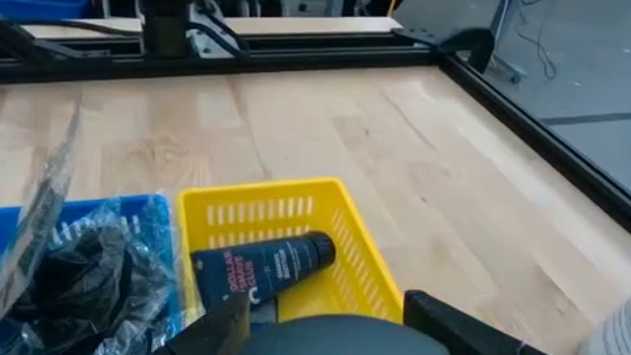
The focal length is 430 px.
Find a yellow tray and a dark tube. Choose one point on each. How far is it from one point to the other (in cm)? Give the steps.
Yellow tray: at (245, 213), depth ≈ 29.5 cm
Dark tube: at (257, 268), depth ≈ 26.0 cm
Gap in the image plane ≈ 3.7 cm
Depth gap = 29.5 - 26.0 = 3.5 cm
Straight-line distance = √(gap in the image plane² + depth gap²) = √(3.7² + 3.5²) = 5.1 cm
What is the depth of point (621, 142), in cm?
219.0
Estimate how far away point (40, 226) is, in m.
0.18
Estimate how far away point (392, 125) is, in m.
0.47
